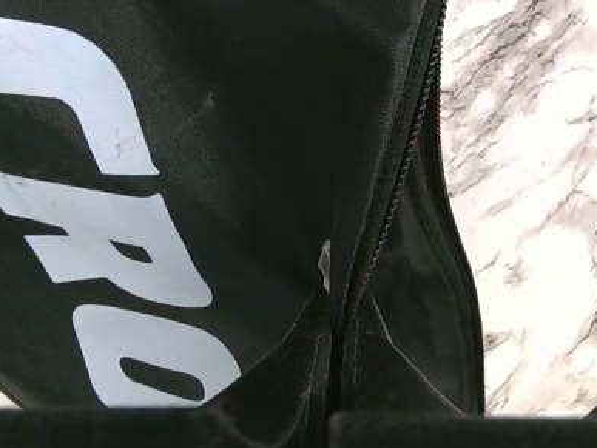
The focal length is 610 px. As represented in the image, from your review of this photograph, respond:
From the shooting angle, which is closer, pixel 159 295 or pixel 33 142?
pixel 33 142

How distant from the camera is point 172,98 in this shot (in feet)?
0.667

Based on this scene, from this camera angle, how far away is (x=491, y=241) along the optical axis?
0.295 m

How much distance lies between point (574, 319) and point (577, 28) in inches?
6.52

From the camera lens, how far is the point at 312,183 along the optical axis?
0.205 metres

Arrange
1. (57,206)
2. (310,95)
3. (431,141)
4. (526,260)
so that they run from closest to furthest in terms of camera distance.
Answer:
(310,95) < (57,206) < (431,141) < (526,260)

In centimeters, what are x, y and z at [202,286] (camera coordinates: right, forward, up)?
(-3.6, 23.5, -2.4)

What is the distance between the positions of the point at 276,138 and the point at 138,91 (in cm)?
4.6

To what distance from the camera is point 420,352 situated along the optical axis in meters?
0.297

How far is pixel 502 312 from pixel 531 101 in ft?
0.374

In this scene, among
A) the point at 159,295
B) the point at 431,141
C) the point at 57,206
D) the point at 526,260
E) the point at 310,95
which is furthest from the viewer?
the point at 526,260

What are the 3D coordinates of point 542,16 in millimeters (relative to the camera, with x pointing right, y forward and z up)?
(108, 257, 92)

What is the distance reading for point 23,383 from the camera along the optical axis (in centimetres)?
23.9

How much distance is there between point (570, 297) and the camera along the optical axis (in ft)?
1.077

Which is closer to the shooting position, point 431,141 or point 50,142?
point 50,142

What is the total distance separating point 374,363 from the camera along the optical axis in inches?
3.79

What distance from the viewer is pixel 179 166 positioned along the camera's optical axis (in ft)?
0.699

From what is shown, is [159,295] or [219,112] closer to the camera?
[219,112]

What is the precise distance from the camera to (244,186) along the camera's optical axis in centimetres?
21.7

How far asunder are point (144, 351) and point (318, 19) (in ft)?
0.476

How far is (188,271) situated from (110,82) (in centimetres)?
7.2

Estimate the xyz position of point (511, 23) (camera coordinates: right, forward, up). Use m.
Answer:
(0.093, 0.255, 0.087)

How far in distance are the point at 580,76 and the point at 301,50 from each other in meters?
0.164
